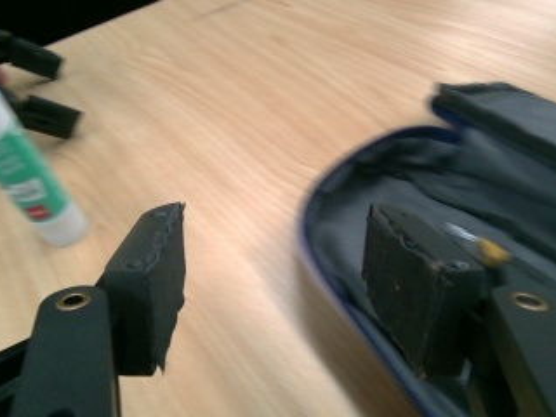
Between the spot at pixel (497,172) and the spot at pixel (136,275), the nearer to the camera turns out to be the spot at pixel (136,275).
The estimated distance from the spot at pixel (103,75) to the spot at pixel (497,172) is 319mm.
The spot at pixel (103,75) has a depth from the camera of 333mm.
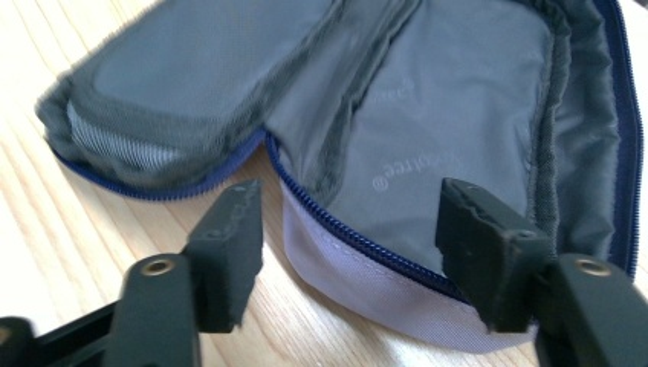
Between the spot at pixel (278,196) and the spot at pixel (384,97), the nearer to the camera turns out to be the spot at pixel (278,196).
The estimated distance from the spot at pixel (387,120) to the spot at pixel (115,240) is 127mm.
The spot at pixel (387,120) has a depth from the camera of 163mm.
